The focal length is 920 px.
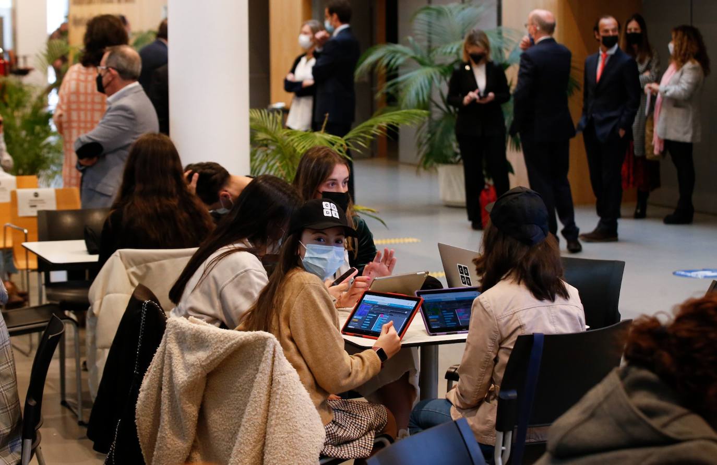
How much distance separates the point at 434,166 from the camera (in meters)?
10.9

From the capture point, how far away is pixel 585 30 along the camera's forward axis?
10609 mm

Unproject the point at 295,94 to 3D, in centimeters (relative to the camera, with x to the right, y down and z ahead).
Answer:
(-62, -136, 907)

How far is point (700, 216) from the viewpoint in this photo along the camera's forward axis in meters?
9.78

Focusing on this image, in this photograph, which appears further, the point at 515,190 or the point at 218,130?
the point at 218,130

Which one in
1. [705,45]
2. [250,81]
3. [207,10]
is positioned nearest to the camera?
[207,10]

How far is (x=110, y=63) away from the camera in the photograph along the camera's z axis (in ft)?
19.7

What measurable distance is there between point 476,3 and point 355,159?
514 centimetres

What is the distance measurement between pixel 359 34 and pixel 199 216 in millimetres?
13923

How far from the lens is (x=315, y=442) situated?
236cm

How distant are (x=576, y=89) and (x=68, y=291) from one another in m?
6.95

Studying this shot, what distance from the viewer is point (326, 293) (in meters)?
2.69

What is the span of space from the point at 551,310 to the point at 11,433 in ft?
5.54

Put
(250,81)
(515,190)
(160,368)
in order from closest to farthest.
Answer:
(160,368)
(515,190)
(250,81)

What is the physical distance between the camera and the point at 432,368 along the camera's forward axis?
3809 millimetres

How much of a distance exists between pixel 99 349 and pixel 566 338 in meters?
2.31

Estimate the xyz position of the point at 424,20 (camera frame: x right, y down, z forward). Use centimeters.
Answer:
(81, -258, 1123)

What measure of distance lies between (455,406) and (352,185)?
17.7ft

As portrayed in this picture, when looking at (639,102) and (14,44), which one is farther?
(14,44)

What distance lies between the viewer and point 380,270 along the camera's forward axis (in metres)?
3.84

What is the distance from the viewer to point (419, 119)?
25.7 feet

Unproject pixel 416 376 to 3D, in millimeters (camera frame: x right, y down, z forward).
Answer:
(241, 596, 3811)
